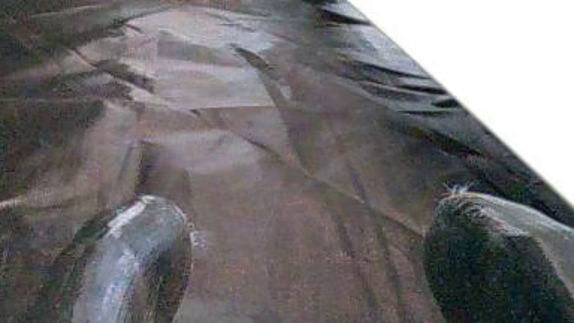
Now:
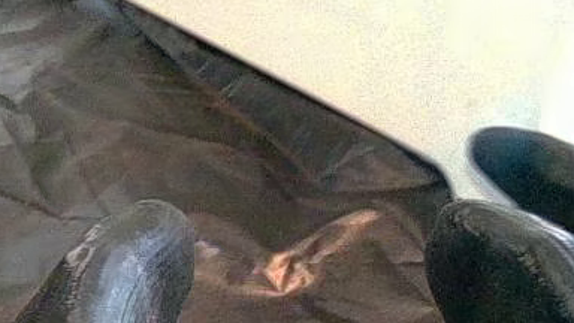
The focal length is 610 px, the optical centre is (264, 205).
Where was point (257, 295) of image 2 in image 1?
hidden
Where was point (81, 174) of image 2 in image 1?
[337, 146]
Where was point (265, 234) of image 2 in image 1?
hidden
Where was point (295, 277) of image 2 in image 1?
hidden
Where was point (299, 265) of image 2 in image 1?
hidden
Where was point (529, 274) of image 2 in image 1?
on the gripper
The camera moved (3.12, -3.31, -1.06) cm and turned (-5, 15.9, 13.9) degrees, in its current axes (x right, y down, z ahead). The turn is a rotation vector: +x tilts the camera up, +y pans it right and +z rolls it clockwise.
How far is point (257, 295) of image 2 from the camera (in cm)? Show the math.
Match in image 1: hidden, so can't triangulate
Estimated depth ~ 22.1 cm
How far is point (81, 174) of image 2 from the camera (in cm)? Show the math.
Match in image 1: (337, 146)
Lens distortion: small
With the camera's turn undone = (337, 146) rotated by (5, -15.9, -13.9) degrees = (145, 96)
Disparity in y = 96 - 174 = -78 px
Pixels from centre = 96 - 205 = -109 px
Depth = (focal length * move down - pixels from centre * move ahead) / disparity = (610 * (-3.31) - (-109) * (-1.06)) / (-78) = (-2019.1 - 115.54) / (-78) = -2134.64 / (-78) = 27.4 cm
